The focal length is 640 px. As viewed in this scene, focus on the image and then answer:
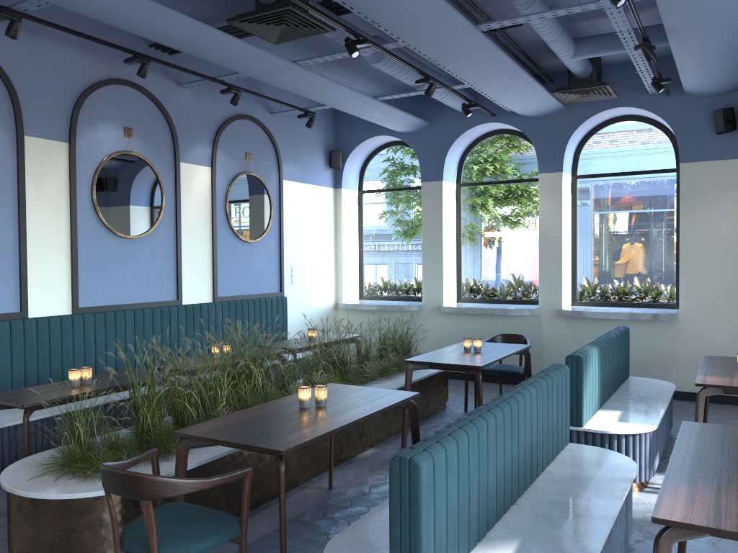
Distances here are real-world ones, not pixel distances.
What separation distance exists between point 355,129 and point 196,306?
3784 mm

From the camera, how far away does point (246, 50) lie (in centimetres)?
551

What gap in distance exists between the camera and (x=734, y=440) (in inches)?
118

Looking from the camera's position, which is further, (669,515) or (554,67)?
(554,67)

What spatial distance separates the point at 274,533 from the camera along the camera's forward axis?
3.79 meters

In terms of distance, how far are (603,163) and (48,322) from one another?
6532mm

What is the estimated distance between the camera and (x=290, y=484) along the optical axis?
14.7ft

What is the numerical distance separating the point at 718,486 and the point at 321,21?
4113 mm

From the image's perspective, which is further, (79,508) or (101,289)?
(101,289)

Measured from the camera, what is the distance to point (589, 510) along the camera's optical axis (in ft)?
9.68

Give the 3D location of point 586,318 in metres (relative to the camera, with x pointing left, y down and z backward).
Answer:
(-2.63, 0.51, -7.74)

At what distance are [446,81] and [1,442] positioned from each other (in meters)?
5.75

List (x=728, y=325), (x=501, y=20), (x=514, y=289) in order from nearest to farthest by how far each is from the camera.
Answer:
(x=501, y=20), (x=728, y=325), (x=514, y=289)

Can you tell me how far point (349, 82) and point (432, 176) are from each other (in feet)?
5.46

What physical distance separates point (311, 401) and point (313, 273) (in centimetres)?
519

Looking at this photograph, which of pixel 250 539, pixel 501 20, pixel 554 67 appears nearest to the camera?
pixel 250 539

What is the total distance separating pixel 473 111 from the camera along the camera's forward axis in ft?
27.5

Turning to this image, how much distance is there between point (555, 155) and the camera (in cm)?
788

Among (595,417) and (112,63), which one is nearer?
(595,417)

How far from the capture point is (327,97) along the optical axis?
22.7ft

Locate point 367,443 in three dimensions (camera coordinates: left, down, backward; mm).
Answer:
(9, 1426, -5437)

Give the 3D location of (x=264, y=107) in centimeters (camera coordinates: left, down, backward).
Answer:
(131, -213, -806)

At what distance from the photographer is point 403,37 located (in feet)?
17.0
